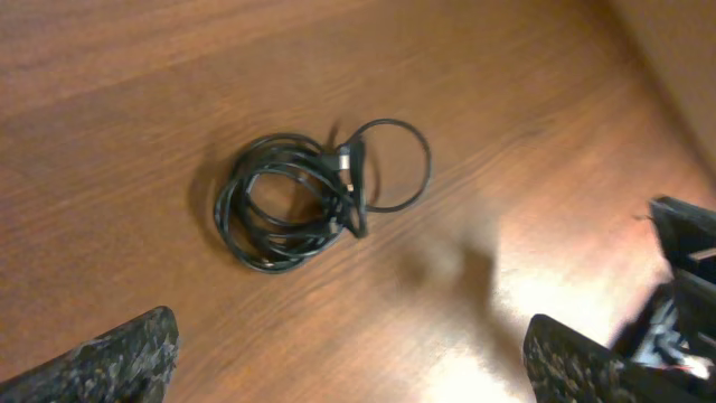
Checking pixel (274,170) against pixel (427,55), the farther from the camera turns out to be pixel (427,55).
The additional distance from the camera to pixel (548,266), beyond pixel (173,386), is twenty centimetres.
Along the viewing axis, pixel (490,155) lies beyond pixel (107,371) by forty-three centimetres.
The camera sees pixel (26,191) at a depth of twenty-nine centimetres.
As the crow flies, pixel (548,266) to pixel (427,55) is thirty-three centimetres.
